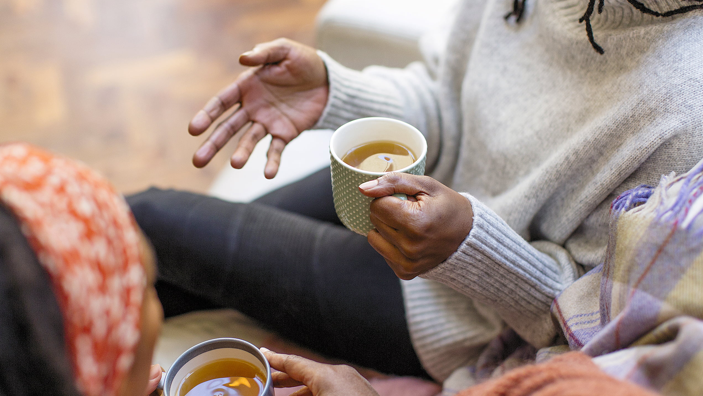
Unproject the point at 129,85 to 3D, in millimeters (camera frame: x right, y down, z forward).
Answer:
(-817, -412, 1985)

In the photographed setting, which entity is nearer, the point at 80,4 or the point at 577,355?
the point at 577,355

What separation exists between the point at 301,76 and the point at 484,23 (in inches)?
12.6

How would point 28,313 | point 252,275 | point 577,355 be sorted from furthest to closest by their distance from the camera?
point 252,275 > point 577,355 > point 28,313

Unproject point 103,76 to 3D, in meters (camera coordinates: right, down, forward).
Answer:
(-0.92, -0.45, 2.01)

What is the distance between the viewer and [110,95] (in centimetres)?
195

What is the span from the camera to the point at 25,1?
2297mm

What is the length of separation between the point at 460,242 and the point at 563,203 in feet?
0.64

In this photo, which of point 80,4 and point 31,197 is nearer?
point 31,197

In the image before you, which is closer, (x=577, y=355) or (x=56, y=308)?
(x=56, y=308)

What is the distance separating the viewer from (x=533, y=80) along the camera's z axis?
0.82 meters

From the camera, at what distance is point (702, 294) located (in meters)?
0.47

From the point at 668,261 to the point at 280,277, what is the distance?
0.54 m

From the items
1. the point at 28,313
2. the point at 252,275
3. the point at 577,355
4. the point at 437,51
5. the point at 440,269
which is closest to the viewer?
the point at 28,313

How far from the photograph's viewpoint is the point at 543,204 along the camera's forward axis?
773mm

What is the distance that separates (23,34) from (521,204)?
86.0 inches

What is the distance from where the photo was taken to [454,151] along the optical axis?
1010 mm

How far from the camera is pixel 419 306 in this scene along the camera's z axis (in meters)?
0.83

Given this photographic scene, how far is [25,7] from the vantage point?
2.27m

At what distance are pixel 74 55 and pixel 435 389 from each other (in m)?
1.92

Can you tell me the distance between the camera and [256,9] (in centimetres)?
227

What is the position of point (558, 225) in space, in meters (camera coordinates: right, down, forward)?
(0.29, 0.04, 0.77)

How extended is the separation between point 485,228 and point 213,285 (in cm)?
46
